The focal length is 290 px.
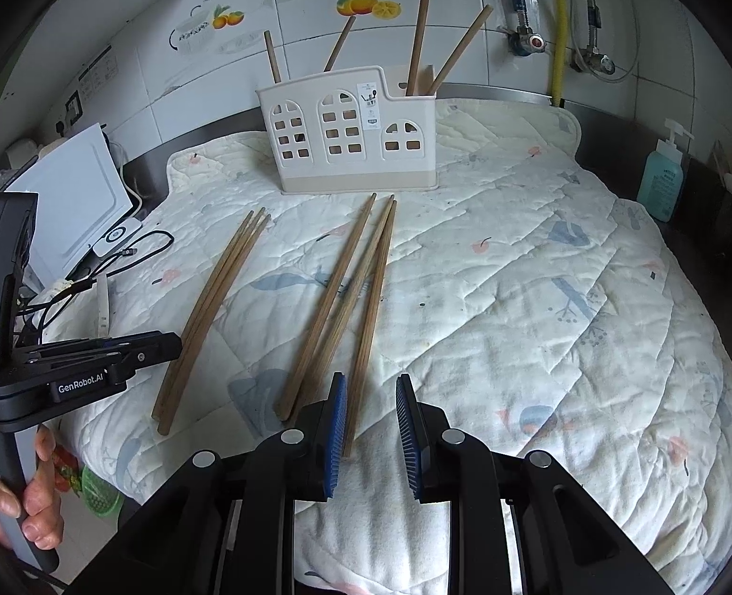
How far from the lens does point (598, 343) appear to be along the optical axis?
0.447 ft

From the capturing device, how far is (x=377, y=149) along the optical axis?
278mm

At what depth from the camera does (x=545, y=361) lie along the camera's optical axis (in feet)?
0.449

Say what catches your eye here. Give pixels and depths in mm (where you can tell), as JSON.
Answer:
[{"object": "cream utensil holder", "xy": [349, 134], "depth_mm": 270}, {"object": "blue soap bottle", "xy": [661, 177]}]

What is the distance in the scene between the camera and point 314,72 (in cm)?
37.6

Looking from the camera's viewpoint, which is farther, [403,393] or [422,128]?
[422,128]

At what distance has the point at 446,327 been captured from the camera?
6.47 inches

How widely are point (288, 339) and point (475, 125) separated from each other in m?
0.421

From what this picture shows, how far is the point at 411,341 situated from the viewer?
0.529ft

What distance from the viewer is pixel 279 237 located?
0.862ft

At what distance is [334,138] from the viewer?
0.907ft

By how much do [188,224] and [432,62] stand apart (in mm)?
442

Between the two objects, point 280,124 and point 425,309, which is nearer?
point 425,309

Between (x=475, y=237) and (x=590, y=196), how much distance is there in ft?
0.710

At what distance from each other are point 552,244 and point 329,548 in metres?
0.259

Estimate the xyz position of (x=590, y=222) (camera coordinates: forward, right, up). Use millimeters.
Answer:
(228, 232, 81)

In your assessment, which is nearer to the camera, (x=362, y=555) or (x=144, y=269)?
(x=362, y=555)

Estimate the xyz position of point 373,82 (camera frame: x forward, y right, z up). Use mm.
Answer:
(225, 6, 207)
